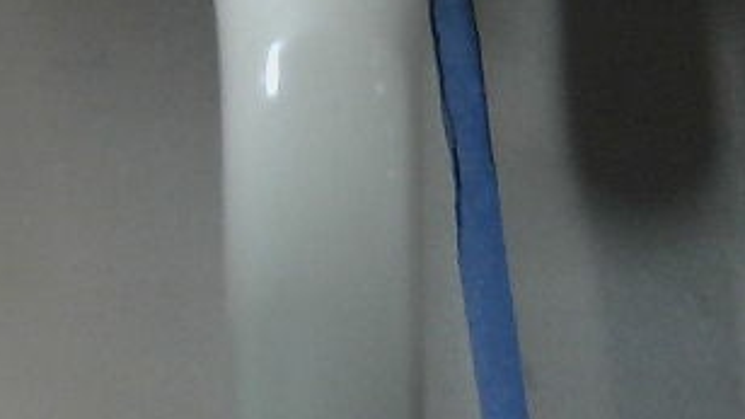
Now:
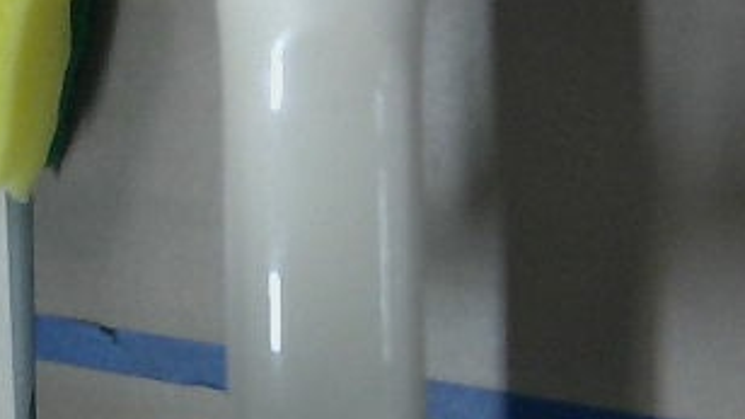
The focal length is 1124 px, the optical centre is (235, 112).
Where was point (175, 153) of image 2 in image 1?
out of view
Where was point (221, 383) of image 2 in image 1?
out of view
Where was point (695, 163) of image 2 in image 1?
out of view
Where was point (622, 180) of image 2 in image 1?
out of view
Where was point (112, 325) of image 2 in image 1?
out of view
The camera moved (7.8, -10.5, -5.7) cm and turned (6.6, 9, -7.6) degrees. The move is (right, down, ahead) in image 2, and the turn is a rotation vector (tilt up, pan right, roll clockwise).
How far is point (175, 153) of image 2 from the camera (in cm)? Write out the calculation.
Same point in image 1: out of view, so can't triangulate
Depth ≈ 21.7 cm
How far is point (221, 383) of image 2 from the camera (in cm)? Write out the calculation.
Same point in image 1: out of view, so can't triangulate
Depth ≈ 22.2 cm
